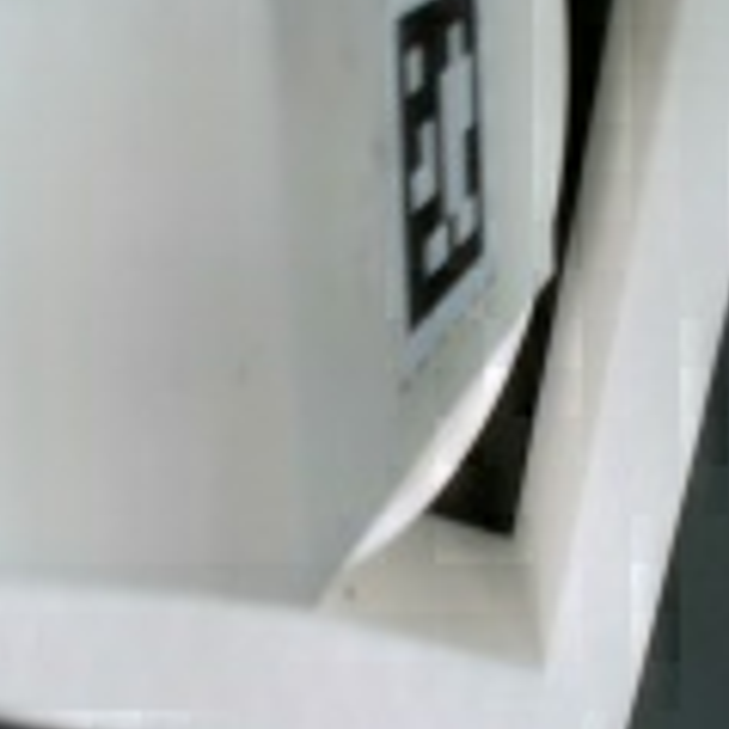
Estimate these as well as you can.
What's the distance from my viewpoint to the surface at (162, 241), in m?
Close to 0.087 m.
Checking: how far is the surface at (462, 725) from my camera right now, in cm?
The depth is 18.5 cm.
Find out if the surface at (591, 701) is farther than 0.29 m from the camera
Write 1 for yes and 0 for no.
0
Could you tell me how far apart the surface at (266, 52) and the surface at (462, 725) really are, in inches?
Straight line: 4.7 in.
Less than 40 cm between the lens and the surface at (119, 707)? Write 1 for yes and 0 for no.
1
